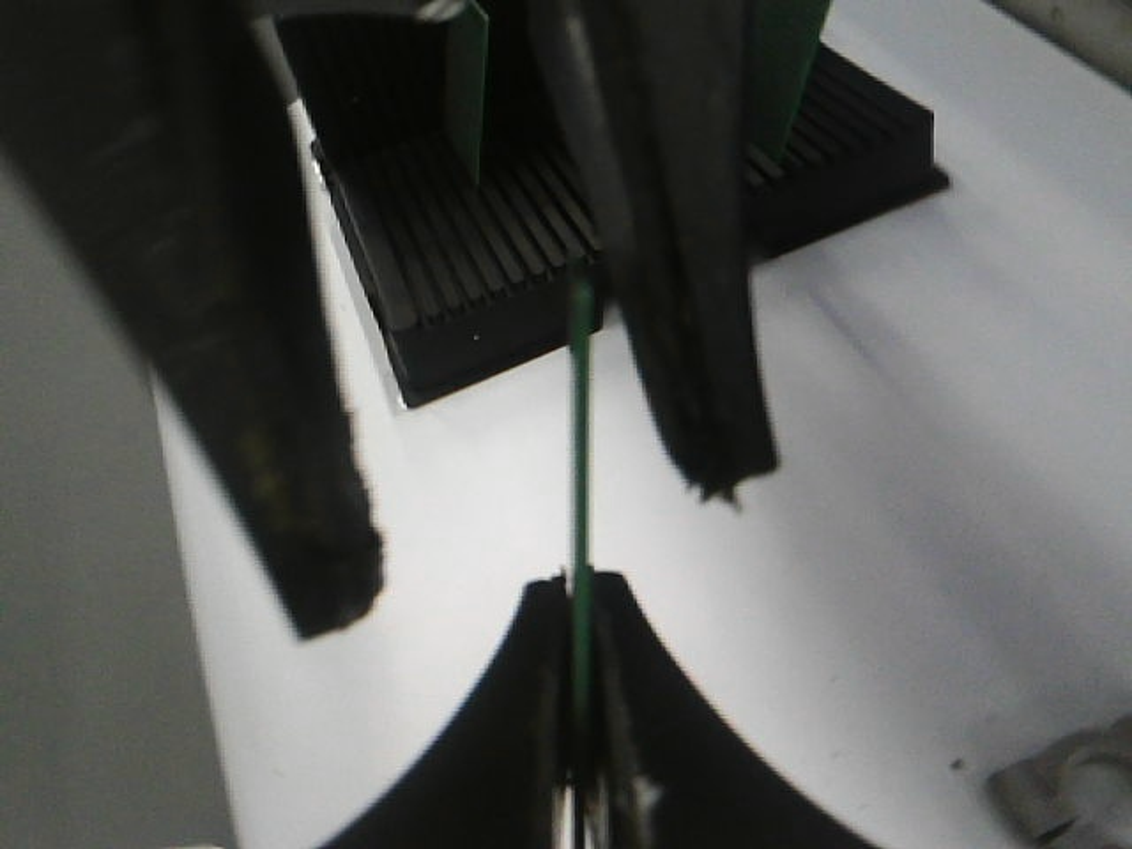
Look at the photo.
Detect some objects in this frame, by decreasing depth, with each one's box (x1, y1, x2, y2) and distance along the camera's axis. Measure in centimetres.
black slotted rack: [278, 0, 946, 407], 36.4 cm
gray metal part: [989, 715, 1132, 849], 24.4 cm

